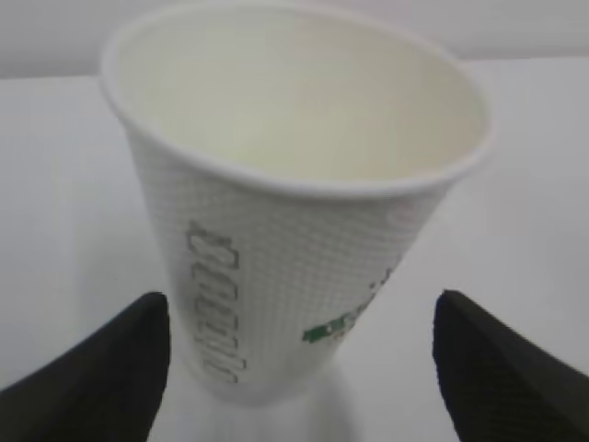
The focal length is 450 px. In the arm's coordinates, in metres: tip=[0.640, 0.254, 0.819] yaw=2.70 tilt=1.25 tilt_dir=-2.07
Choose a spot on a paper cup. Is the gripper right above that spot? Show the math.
Paper cup: pixel (279, 260)
Spot straight below the gripper: (304, 339)
Gap right in the picture ≈ -0.012 m
Gap up in the picture ≈ -0.006 m, after correcting for the viewing angle (in raw pixels, the point is above the landing spot)
Picture right, in the arm's axes = (cos(yaw), sin(yaw)) = (cos(2.70), sin(2.70)) = (-0.904, 0.427)
Picture up, in the arm's axes = (-sin(yaw), cos(yaw)) = (-0.427, -0.904)
Move = gap right × picture right + gap up × picture up = -0.012 × (-0.904, 0.427) + (-0.006) × (-0.427, -0.904) = (0.013, 0.000) m
Target = tip + move = (0.640, 0.254) + (0.013, 0.000) = (0.653, 0.254) m
Length of the move = √(0.013² + 0.000²) = 0.013 m
Lined up (within 0.02 m)? 0.013 < 0.02, so yes
